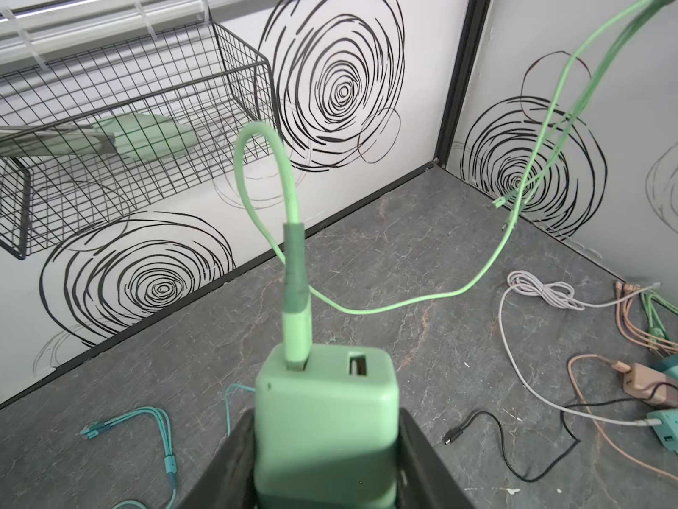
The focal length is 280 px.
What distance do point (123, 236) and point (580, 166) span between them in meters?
0.852

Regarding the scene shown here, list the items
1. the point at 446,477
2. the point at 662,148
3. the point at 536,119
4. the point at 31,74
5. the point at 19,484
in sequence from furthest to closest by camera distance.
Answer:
the point at 536,119
the point at 662,148
the point at 19,484
the point at 31,74
the point at 446,477

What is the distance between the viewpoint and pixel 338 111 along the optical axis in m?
0.564

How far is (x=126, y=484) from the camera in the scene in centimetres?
38.0

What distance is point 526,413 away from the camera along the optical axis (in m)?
0.418

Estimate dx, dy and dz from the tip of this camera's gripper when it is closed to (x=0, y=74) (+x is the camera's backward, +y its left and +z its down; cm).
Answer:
(-17.2, 32.7, -21.7)

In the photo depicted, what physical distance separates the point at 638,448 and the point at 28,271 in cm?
89.8

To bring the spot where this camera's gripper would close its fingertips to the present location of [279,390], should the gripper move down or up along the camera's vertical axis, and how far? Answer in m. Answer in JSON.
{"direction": "up", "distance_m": 0.018}

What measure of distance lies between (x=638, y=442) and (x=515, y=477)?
0.573ft

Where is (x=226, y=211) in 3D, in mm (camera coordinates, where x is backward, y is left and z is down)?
(-552, 223, -78)

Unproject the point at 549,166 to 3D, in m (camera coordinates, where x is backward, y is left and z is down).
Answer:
(-0.613, -0.435, -0.170)

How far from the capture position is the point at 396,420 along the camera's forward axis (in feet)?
0.260

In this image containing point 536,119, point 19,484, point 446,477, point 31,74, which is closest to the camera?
point 446,477

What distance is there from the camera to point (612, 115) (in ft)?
1.666

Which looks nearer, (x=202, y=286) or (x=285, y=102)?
(x=285, y=102)

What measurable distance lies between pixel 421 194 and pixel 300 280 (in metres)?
0.684

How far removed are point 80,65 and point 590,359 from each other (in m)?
0.774

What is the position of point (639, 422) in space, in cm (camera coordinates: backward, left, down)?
(-38.8, -39.2, 20.5)

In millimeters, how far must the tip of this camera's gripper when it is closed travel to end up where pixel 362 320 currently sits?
432

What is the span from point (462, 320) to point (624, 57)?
1.500 feet

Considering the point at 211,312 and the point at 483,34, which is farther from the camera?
the point at 483,34

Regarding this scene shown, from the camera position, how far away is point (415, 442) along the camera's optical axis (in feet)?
0.247

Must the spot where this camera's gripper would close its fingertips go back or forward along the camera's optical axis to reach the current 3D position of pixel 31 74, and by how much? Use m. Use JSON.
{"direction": "forward", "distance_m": 0.187}

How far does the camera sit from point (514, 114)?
63.3 cm

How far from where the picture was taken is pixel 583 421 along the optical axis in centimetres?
41.0

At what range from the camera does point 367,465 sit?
0.077m

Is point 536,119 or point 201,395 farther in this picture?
point 536,119
